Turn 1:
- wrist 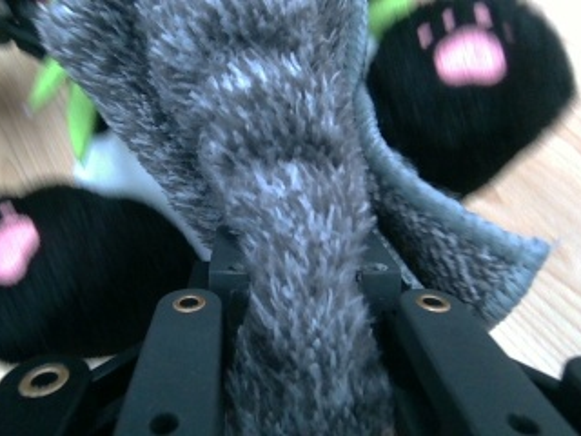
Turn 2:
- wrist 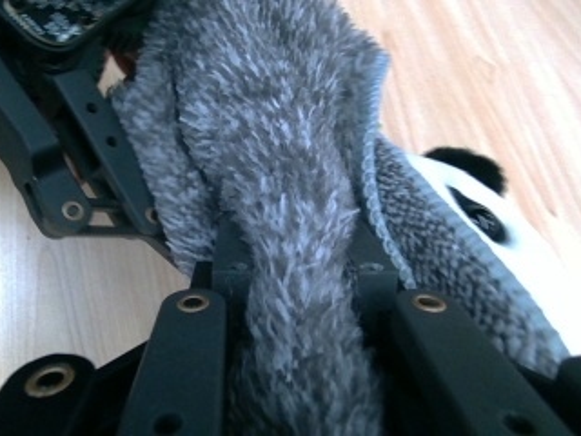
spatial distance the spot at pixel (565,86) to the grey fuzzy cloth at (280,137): 26.8 centimetres
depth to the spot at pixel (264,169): 8.7 centimetres
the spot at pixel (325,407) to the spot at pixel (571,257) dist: 22.7 centimetres
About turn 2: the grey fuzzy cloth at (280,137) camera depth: 9.0 centimetres
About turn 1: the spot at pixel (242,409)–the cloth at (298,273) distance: 2.7 centimetres
